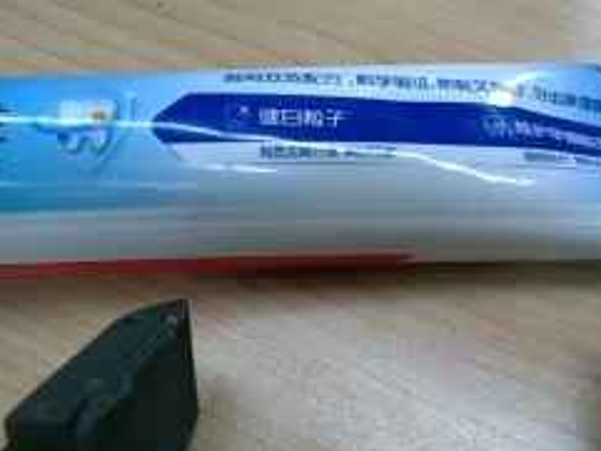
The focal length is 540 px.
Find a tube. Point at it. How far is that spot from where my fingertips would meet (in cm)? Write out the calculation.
Where the fingertips would meet: at (408, 330), depth ≈ 11.2 cm
Tube: at (337, 160), depth ≈ 9.8 cm
Forward = object depth - fingertip depth = 9.8 - 11.2 = -1.4 cm
Right of the fingertips ≈ -1.4 cm
Down from the fingertips ≈ -3.1 cm
Straight-line distance = √(forward² + right² + down²) = √((-1.4)² + (-1.4)² + (-3.1)²) = 3.7 cm
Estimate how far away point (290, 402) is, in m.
0.105
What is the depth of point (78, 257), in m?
0.101
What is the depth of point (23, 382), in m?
0.107
